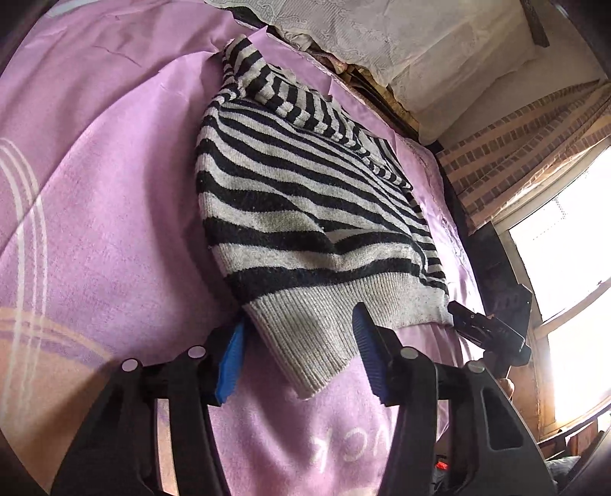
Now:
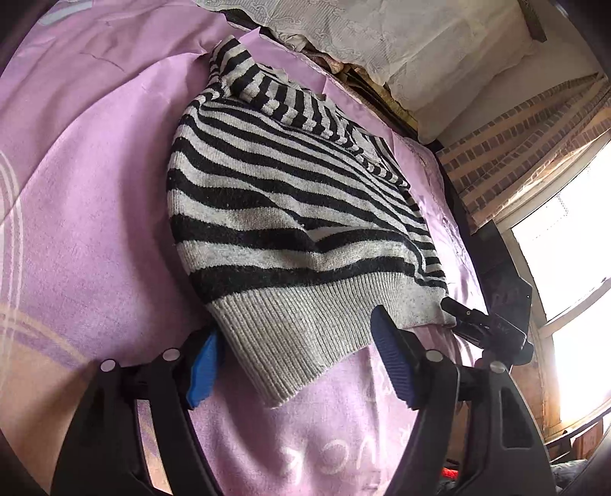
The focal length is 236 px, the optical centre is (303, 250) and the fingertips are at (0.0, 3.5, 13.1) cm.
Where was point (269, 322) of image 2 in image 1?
[300, 319]
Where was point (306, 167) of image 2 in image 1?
[320, 170]
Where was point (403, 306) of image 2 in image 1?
[410, 304]
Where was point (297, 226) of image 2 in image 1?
[318, 229]
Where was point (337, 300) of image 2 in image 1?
[353, 298]
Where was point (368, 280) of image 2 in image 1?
[379, 280]
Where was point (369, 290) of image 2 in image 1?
[380, 289]
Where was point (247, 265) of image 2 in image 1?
[276, 267]
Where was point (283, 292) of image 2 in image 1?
[308, 291]
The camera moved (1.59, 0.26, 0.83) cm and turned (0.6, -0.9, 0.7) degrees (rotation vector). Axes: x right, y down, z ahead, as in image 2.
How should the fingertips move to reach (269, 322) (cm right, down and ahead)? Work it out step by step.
Same point in image 1: (300, 319)
Lens distortion: small
Corrected for the turn = (300, 319) rotated by (-0.6, 0.9, -0.7) degrees = (305, 322)
Shift in x = 305 − 269 = 36 px
Pixels from centre = 305 − 303 = 2 px
Depth = (focal length × move right − pixels from centre × move ahead) ÷ shift = (236 × 1.59 − 2 × 0.83) ÷ 36 = (375.24 − 1.66) ÷ 36 = 373.58 ÷ 36 = 10.4 cm
Right of the camera ≈ -1.6 cm
Down from the camera ≈ 3.3 cm
Offset = (right, down, depth) − fingertips = (-1.6, 3.3, 10.4) − (0.0, 3.5, 13.1) = (-1.6, -0.2, -2.7) cm
Between the fingers? yes
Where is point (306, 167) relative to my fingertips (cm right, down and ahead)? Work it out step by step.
Same point in image 1: (320, 170)
Lens distortion: small
Corrected for the turn = (320, 170) rotated by (-0.6, 0.9, -0.7) degrees = (323, 172)
Shift in x = 323 − 306 = 17 px
Pixels from centre = 323 − 303 = 20 px
Depth = (focal length × move right − pixels from centre × move ahead) ÷ shift = (236 × 1.59 − 20 × 0.83) ÷ 17 = (375.24 − 16.6) ÷ 17 = 358.64 ÷ 17 = 21.1 cm
Right of the camera ≈ 0.3 cm
Down from the camera ≈ -7.7 cm
Offset = (right, down, depth) − fingertips = (0.3, -7.7, 21.1) − (0.0, 3.5, 13.1) = (0.3, -11.2, 8.0) cm
Between the fingers? no
